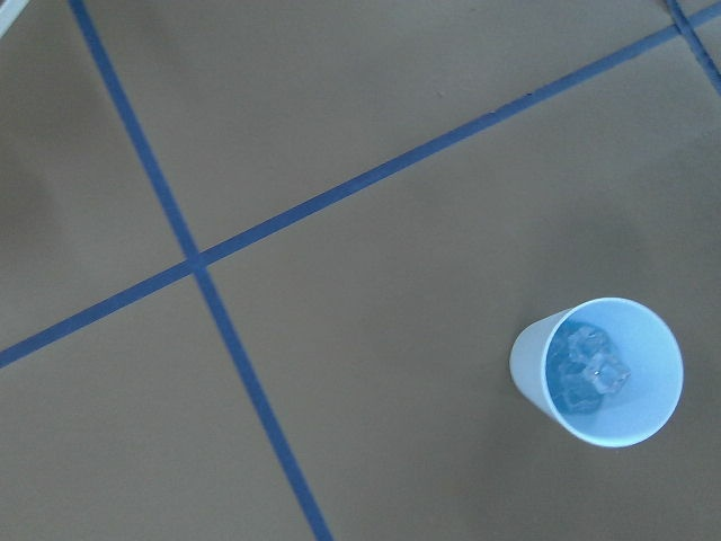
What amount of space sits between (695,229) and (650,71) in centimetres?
12.3

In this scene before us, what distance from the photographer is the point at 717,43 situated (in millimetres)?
396

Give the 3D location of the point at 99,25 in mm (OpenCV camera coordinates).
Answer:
(-187, -178, 374)

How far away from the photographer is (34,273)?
13.80 inches

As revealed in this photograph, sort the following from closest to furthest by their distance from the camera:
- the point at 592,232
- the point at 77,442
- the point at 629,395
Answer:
the point at 629,395 < the point at 77,442 < the point at 592,232

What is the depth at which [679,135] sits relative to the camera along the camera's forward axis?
0.386m

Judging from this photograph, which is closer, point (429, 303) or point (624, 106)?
point (429, 303)

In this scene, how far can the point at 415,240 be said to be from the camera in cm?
36.6

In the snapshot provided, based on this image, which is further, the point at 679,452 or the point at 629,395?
the point at 679,452

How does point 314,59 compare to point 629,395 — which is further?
point 314,59

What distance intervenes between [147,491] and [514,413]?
24.7 centimetres

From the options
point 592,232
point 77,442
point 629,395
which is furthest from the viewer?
point 592,232

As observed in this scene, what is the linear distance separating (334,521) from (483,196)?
0.242 meters

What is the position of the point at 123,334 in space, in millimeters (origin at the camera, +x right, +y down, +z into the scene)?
(-158, 40, 349)

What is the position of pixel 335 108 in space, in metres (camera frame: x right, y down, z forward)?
(-0.019, -0.118, 0.375)

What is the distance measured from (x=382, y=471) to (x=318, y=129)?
0.785 ft

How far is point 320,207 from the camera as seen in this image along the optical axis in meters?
0.366

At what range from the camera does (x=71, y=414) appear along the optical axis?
1.118 ft

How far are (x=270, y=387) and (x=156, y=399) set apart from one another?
0.075m

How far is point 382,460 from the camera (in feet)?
1.139

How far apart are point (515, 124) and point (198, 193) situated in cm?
23.1

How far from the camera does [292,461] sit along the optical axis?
13.54 inches

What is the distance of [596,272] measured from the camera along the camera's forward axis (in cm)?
37.0
